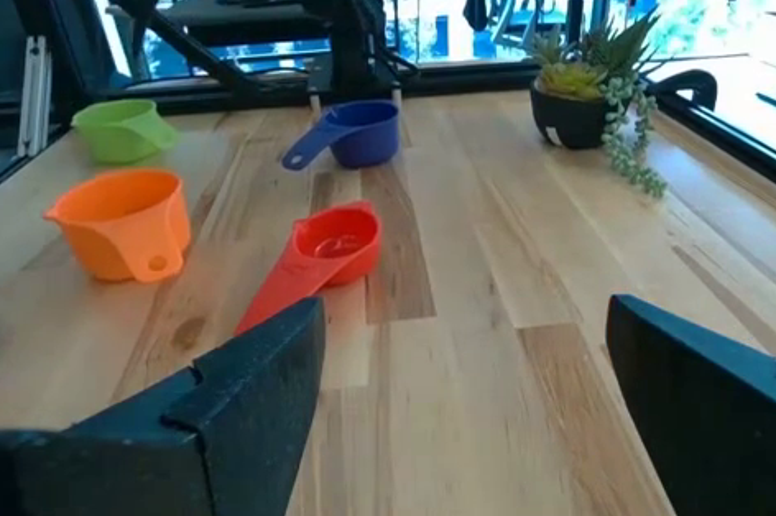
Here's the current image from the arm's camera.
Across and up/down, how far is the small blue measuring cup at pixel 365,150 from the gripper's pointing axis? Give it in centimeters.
6.4 cm to the left and 5.6 cm down
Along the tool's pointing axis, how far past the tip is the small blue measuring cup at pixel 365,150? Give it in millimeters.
approximately 411 mm
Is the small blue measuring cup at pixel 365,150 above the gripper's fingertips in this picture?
yes
